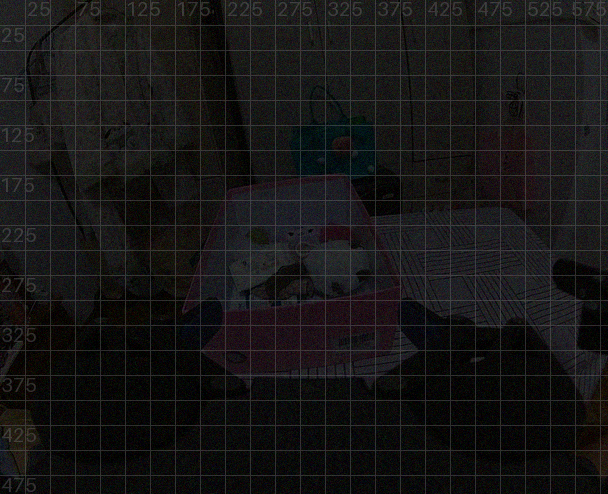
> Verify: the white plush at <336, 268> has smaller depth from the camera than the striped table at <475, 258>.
Yep
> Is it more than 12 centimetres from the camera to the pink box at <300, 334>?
Yep
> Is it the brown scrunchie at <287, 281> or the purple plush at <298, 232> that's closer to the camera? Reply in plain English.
Depth-wise, of the brown scrunchie at <287, 281> and the purple plush at <298, 232>, the nearer is the brown scrunchie.
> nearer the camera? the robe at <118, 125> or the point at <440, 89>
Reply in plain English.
Measured from the camera, the closer of the robe at <118, 125> and the point at <440, 89> is the robe at <118, 125>.
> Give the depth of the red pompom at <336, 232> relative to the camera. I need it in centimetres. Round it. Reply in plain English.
The red pompom at <336, 232> is at a depth of 44 centimetres.
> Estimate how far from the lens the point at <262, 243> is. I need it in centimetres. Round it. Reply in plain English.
The point at <262, 243> sits 47 centimetres from the camera.
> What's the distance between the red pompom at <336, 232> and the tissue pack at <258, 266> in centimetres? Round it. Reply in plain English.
The red pompom at <336, 232> and the tissue pack at <258, 266> are 13 centimetres apart.
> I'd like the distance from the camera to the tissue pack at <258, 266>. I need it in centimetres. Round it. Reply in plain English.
The picture puts the tissue pack at <258, 266> at a depth of 38 centimetres.
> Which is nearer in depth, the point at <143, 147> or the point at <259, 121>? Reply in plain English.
Between the point at <259, 121> and the point at <143, 147>, the nearer to the camera turns out to be the point at <143, 147>.
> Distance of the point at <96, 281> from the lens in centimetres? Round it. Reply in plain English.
From the viewpoint of this photo, the point at <96, 281> is 123 centimetres away.
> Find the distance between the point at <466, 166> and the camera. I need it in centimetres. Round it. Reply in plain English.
Seen from the camera, the point at <466, 166> lies at a depth of 123 centimetres.
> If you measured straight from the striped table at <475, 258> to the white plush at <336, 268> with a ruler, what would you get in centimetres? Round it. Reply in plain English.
The striped table at <475, 258> and the white plush at <336, 268> sit about 25 centimetres from each other.
